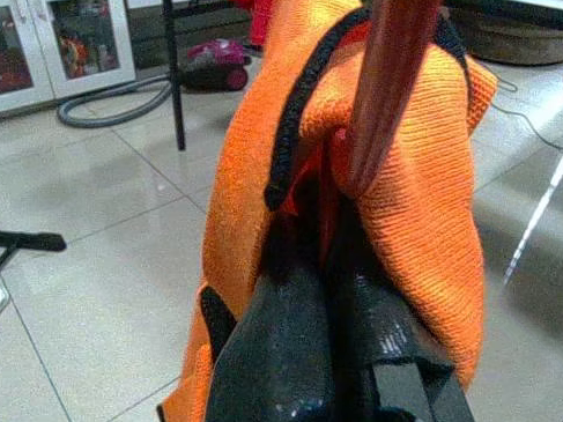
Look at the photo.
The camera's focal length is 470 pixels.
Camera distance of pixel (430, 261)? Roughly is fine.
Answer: 7 cm
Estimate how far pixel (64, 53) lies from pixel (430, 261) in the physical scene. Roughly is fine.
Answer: 190 cm
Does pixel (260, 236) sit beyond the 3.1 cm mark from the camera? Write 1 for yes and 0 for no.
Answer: 1
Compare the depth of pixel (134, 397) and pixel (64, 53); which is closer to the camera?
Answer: pixel (134, 397)
